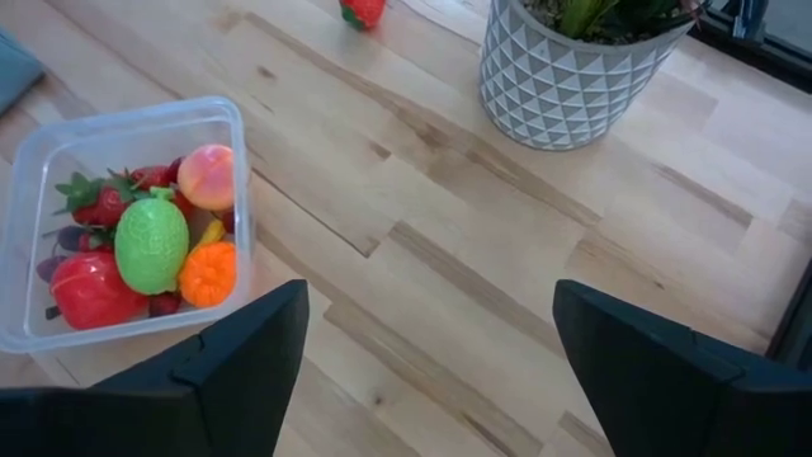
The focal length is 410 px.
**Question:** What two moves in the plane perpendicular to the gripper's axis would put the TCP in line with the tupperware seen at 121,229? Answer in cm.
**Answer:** 21.2 centimetres left, 4.7 centimetres down.

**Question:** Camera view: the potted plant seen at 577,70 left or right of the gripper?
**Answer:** Right.

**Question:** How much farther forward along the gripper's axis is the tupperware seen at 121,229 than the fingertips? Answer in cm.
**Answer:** 17.5 centimetres.

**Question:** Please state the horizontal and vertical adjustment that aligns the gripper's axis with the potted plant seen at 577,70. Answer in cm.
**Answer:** 10.3 centimetres right, 5.8 centimetres up.

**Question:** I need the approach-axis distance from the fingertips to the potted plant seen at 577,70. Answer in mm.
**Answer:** 191 millimetres.

